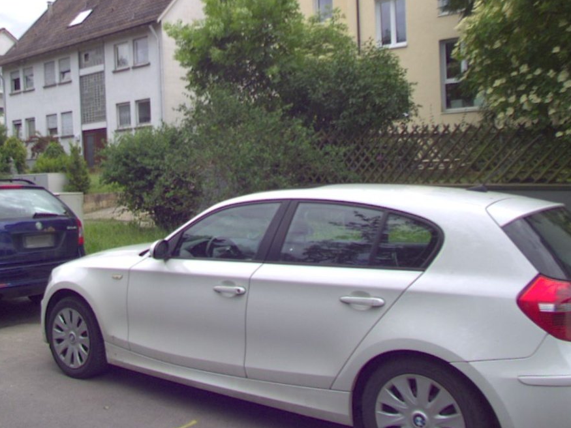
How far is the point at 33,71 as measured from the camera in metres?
33.7

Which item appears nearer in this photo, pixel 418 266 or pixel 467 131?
pixel 418 266

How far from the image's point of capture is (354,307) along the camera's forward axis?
180 inches

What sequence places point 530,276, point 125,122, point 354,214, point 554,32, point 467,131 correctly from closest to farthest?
point 530,276
point 554,32
point 354,214
point 467,131
point 125,122

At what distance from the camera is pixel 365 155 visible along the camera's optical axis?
12.6 m

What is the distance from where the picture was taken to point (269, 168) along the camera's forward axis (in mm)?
11550

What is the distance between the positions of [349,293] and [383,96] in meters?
8.17

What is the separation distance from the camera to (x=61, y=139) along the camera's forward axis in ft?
109

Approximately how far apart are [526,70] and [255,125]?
523 centimetres

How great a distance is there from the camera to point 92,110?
31725 millimetres

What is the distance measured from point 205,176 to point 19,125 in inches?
1121

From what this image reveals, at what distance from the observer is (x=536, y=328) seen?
3.19 m

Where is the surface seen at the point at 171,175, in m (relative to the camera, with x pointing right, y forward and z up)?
(-2.17, 12.20, 0.72)

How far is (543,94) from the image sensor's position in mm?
10517

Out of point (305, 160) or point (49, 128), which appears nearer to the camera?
point (305, 160)

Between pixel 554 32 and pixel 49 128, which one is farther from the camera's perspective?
pixel 49 128

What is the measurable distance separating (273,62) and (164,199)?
3.44 m

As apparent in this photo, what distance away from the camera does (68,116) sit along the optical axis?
32.7m

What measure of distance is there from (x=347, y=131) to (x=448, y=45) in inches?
392

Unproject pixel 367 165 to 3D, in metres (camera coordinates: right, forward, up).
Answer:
(1.46, 12.34, 0.88)

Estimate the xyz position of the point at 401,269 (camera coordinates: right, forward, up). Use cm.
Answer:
(62, 373, -29)

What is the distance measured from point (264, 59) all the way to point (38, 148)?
1015 inches

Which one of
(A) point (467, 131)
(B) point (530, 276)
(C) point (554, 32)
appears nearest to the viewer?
(B) point (530, 276)
